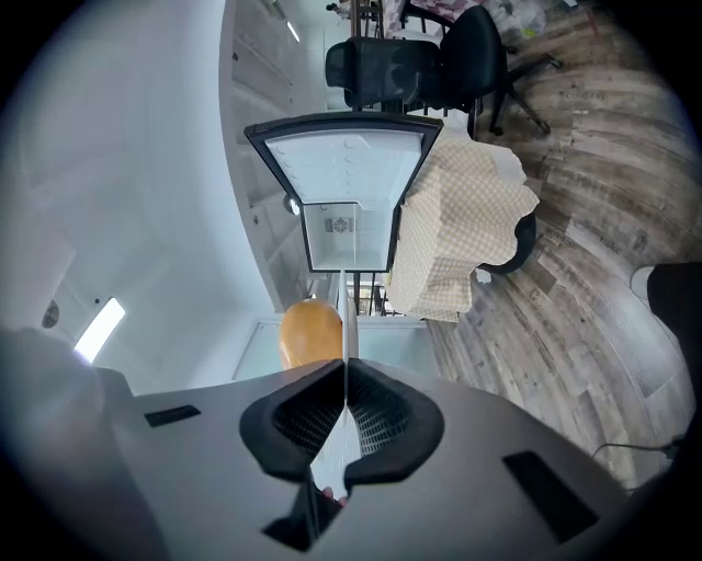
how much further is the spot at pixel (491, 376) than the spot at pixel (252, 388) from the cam About 31.5 inches.
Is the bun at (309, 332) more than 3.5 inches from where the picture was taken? yes
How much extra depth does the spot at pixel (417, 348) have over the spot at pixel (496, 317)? 38.4 inches farther.
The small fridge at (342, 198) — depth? I'd say 25.6 inches.
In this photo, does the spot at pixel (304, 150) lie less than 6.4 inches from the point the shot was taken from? no
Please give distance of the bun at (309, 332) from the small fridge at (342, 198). Approximately 25.2 inches.
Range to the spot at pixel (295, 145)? 13.4 inches, roughly.
